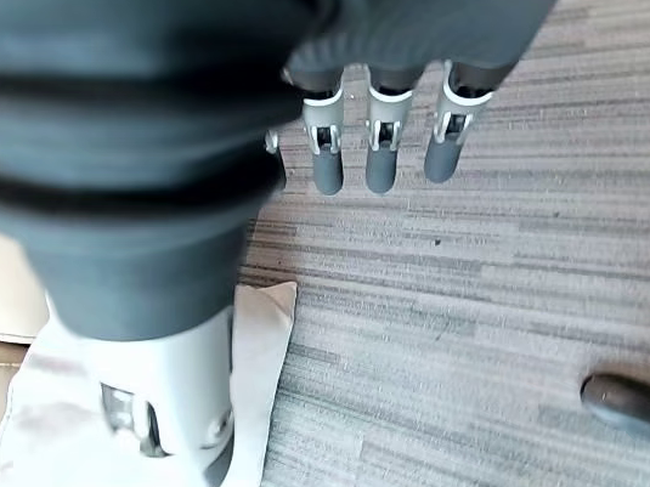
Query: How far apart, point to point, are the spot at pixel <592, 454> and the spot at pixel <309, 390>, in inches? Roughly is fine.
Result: 17 inches
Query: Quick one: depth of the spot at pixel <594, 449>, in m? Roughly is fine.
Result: 0.52 metres
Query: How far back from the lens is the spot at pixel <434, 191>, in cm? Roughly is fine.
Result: 71 centimetres
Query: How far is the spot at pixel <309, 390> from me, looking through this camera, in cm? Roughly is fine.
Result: 69 centimetres
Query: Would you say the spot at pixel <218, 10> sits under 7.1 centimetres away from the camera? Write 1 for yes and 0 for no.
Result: 1
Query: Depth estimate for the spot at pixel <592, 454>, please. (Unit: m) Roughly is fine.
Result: 0.51 metres
